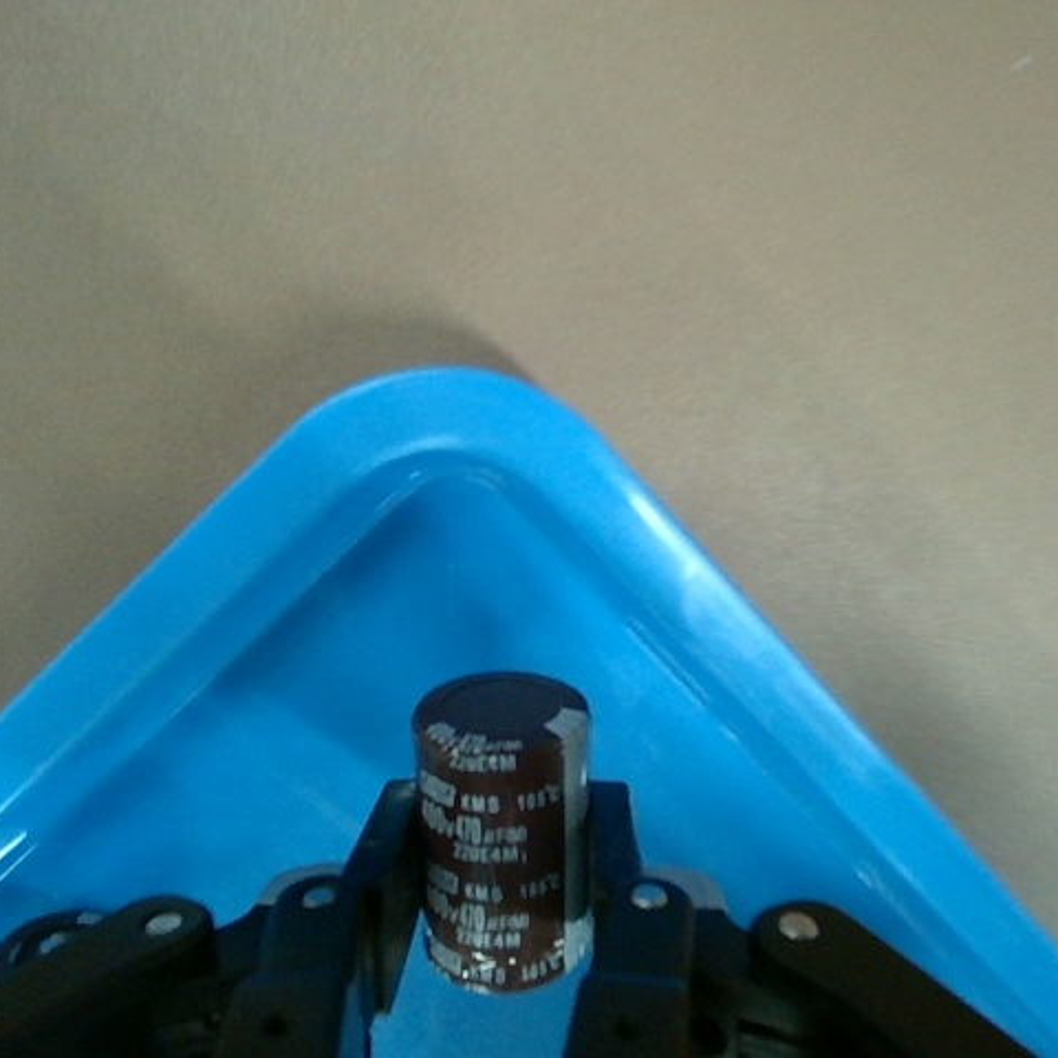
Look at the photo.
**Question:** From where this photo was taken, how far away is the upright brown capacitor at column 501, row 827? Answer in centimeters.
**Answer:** 12.9cm

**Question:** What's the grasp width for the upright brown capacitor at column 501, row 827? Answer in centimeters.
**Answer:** 2.6cm

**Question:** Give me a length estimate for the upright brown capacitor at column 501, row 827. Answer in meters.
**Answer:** 0.051m

